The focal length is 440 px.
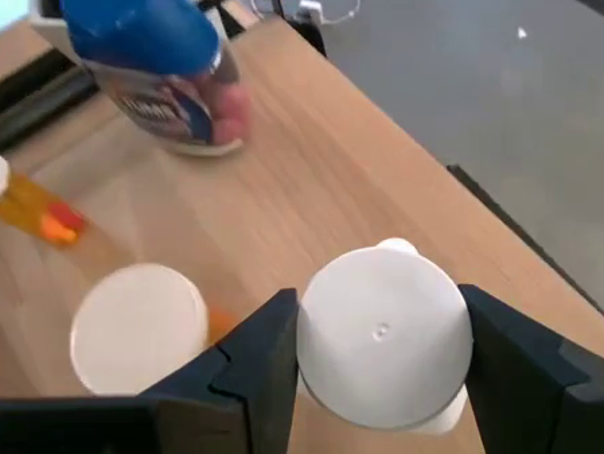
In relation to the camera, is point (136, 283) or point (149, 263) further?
point (149, 263)

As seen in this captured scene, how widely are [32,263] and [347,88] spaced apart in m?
0.35

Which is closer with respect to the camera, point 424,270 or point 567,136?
point 424,270

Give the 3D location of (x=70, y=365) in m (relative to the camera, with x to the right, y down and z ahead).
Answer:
(-0.195, 0.118, 0.382)

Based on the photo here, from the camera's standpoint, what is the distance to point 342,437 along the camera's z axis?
18.1cm

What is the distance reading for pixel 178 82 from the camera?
0.631 feet

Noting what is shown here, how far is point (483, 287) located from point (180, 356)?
0.437 feet

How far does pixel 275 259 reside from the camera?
0.721 ft

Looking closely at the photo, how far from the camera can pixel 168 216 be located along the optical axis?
0.24 m

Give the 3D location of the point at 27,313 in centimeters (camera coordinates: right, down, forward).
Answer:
(-24.7, 7.8, 41.1)

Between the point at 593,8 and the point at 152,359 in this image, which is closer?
the point at 152,359

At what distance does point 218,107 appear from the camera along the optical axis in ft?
0.69

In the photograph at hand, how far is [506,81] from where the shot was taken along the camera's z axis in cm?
139.5

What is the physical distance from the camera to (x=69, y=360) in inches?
15.16

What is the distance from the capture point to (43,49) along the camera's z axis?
0.55 m

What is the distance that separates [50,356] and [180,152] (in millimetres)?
253

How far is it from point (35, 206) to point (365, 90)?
4.581 feet

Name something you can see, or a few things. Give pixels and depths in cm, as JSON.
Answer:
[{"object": "white bottle", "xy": [384, 334], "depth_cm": 9.1}]
